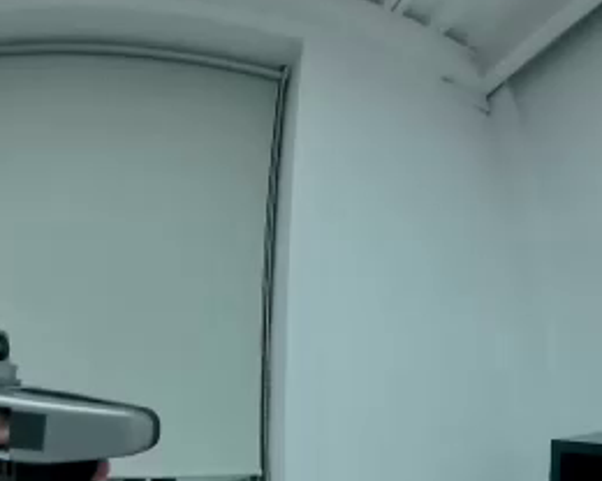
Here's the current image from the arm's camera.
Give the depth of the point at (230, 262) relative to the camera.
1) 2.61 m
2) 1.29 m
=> 2
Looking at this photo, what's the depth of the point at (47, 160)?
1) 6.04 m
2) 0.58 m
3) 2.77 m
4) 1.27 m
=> 4
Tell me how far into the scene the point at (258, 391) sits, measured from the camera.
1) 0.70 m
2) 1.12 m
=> 2
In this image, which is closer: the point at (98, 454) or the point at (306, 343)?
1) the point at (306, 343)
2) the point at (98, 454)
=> 2
